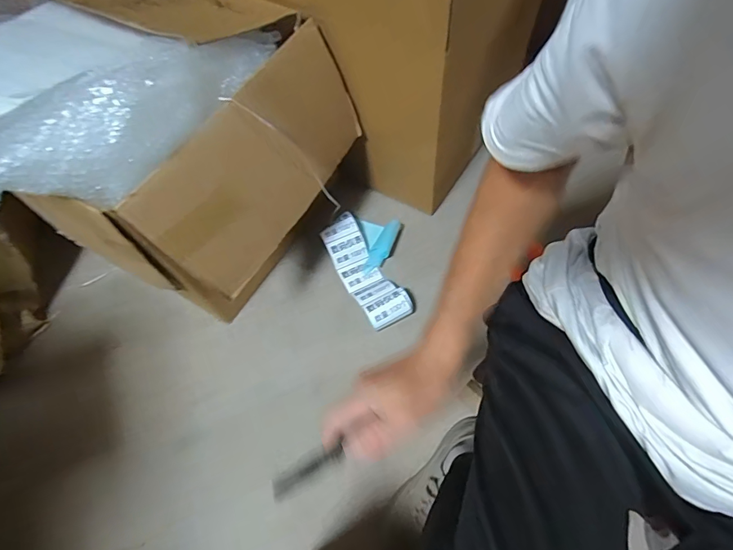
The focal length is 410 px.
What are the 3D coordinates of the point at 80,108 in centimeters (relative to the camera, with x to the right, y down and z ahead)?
(-31.3, -18.2, 45.4)

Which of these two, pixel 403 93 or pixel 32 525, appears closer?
pixel 32 525

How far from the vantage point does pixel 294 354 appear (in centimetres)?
82.4

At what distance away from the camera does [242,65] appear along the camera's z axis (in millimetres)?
611

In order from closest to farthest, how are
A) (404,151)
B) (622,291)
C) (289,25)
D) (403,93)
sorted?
(622,291)
(289,25)
(403,93)
(404,151)

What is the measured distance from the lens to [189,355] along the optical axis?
827 mm

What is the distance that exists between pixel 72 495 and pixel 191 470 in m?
0.208

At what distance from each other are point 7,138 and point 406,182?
0.825 m

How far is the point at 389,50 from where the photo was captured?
0.834m

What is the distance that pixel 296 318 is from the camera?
2.830ft

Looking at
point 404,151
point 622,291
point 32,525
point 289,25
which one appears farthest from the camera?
point 404,151

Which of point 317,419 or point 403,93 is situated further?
point 403,93

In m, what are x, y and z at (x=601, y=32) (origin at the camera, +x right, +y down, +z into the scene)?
(0.109, -0.113, 0.193)

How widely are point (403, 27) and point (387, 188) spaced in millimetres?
383

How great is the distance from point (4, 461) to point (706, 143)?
1103 mm

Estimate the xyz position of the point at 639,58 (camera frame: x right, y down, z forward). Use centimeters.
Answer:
(12.5, -9.9, 19.0)

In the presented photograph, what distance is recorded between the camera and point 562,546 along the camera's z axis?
30.0 cm

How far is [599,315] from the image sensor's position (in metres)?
0.379

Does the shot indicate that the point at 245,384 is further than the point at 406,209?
No

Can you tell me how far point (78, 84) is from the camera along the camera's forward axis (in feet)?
1.481

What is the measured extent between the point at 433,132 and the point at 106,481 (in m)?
1.007

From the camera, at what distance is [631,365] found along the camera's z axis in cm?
36.6

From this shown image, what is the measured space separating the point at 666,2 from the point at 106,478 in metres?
0.948
